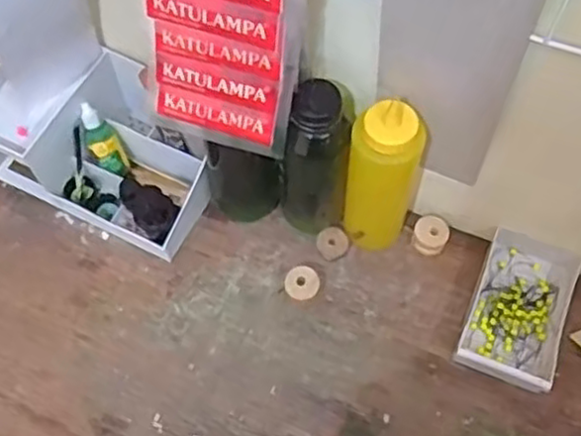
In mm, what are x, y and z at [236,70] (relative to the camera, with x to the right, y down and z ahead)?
(-41, -110, 528)

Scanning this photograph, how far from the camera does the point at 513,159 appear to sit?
0.594m

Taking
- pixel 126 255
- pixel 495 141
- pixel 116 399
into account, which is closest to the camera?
pixel 495 141

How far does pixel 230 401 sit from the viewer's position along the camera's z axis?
638mm

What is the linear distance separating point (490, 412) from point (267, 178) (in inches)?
11.59

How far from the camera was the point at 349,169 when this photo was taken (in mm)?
613

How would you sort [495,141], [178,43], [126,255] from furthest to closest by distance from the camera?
[126,255], [495,141], [178,43]

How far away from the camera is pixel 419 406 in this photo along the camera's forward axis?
63.1cm

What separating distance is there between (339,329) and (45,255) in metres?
0.306

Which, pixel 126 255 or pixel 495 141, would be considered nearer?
pixel 495 141

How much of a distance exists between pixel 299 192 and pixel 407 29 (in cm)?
21.0

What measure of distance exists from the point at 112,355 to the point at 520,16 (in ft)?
1.505

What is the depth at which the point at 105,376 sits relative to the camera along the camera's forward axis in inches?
25.66

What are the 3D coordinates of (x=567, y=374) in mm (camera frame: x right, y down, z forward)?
(249, 140, 635)

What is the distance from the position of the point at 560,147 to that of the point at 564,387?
0.223 m

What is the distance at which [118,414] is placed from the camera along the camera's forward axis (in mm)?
634

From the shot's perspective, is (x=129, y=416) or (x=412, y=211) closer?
(x=129, y=416)

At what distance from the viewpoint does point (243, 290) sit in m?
0.689

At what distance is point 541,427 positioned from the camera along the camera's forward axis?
62.3cm

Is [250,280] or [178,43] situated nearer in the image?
[178,43]

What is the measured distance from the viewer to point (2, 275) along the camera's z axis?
27.70 inches

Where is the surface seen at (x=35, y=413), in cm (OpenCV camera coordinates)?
(-23.0, 17.6, 63.2)
